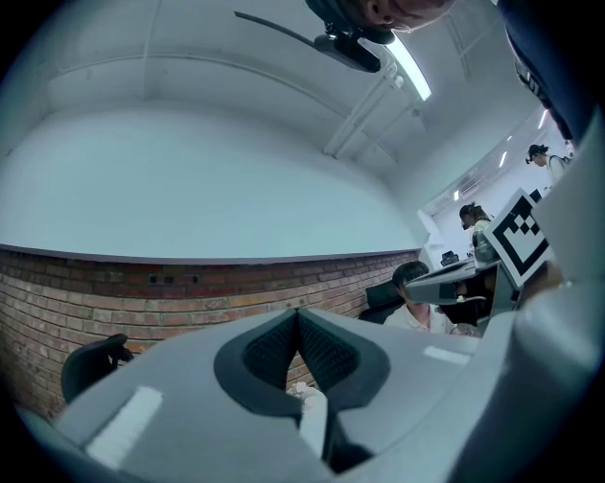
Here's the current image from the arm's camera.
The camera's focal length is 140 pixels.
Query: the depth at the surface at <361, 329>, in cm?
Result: About 7cm
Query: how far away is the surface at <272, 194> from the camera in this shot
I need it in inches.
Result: About 34in
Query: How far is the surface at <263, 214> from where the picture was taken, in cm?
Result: About 76cm
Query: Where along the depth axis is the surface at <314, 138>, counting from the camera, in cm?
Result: About 179cm
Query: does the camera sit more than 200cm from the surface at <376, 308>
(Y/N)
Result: N
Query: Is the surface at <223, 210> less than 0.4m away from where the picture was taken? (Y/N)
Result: N
